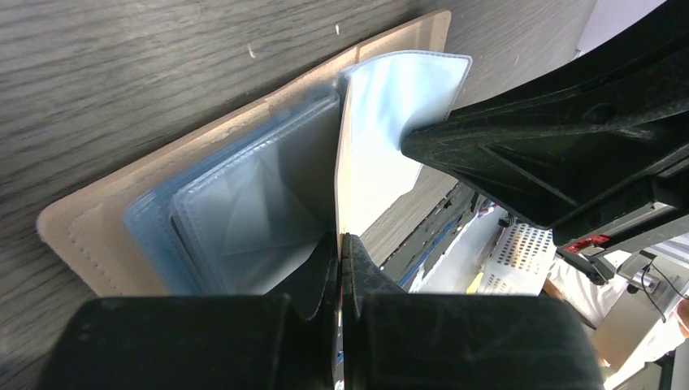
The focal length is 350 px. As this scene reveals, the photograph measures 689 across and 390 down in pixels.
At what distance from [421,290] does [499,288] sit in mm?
449

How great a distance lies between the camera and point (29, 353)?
0.264 feet

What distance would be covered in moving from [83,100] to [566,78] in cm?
15.5

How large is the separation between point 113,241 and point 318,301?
0.049 metres

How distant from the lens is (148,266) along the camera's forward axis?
0.288 feet

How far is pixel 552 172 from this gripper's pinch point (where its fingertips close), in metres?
0.097

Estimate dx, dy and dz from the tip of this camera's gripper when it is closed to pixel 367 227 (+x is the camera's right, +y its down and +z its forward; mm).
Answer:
(16, 0, 52)

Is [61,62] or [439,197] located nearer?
[61,62]

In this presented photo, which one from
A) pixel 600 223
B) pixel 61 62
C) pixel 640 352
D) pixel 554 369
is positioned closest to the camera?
pixel 554 369

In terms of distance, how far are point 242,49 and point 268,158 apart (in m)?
0.030

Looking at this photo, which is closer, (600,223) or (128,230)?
(128,230)

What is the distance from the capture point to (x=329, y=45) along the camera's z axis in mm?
113

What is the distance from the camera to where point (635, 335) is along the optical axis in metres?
0.857

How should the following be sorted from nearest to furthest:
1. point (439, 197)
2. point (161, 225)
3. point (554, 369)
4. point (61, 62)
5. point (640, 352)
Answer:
point (554, 369) → point (61, 62) → point (161, 225) → point (439, 197) → point (640, 352)

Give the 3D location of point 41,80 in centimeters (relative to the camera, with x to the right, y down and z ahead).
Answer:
(-5.3, -2.0, 6.1)

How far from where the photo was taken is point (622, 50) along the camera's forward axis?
0.124 m

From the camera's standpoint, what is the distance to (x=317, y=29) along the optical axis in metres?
0.106

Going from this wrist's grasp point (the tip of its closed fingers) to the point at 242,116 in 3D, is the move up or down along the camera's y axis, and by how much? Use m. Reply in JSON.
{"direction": "up", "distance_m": 0.040}

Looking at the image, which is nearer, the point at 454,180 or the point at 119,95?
the point at 119,95

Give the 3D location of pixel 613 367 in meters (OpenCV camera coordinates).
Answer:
(0.685, 0.438, 0.886)

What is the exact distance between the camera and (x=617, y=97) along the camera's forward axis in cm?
11.6

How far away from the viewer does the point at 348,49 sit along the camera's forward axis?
0.392ft

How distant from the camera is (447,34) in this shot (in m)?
0.177

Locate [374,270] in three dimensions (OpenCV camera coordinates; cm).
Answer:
(0.8, 2.1, 10.0)

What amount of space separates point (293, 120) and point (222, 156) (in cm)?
2.6

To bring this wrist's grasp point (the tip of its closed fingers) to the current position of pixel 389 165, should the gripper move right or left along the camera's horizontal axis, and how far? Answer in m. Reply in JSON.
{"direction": "right", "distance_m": 0.026}
